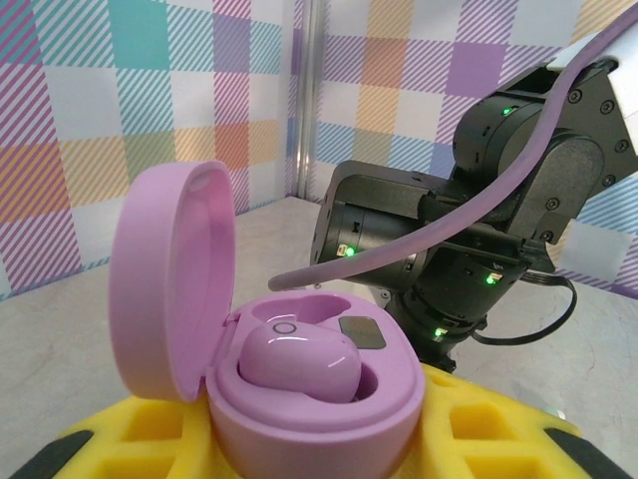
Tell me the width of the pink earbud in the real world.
1.1cm
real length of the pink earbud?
2.0cm
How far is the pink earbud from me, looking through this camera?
6.2cm
